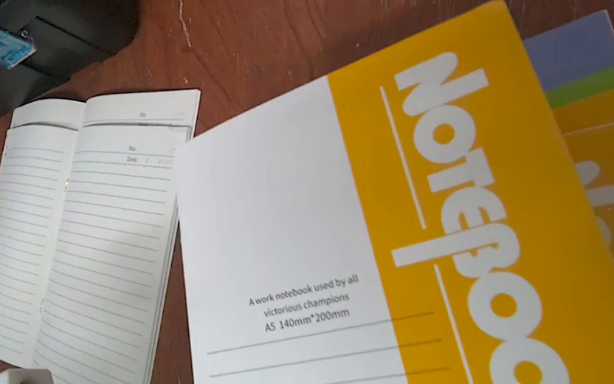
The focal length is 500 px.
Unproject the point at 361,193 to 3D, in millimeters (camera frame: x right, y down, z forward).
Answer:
(18, 0, 198)

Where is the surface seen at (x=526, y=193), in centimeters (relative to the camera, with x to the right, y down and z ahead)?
(6.4, 0.0, 17.7)

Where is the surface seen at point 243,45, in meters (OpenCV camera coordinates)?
(-0.046, -0.094, 0.341)

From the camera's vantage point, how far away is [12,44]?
0.346 meters

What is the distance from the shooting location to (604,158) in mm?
225

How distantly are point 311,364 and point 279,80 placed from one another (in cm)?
18.5

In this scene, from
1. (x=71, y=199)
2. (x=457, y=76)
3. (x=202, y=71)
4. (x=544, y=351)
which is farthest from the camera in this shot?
(x=71, y=199)

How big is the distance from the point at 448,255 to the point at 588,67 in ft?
0.363

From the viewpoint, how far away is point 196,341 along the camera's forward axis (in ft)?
0.637

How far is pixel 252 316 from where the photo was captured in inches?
7.60

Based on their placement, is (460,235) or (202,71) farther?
(202,71)

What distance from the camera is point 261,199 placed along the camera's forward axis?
0.214 metres

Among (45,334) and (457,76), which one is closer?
(457,76)

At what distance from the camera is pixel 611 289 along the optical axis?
0.548 feet

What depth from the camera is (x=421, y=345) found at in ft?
0.583

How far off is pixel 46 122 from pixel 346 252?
1.177 feet

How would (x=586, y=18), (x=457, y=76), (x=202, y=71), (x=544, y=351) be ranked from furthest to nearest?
(x=202, y=71) → (x=586, y=18) → (x=457, y=76) → (x=544, y=351)

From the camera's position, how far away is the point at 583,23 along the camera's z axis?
24.6cm

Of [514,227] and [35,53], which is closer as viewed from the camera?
[514,227]

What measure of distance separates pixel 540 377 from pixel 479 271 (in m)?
0.031

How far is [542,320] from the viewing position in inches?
6.67

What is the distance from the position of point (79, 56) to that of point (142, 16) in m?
0.064

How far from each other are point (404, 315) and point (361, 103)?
7.6cm
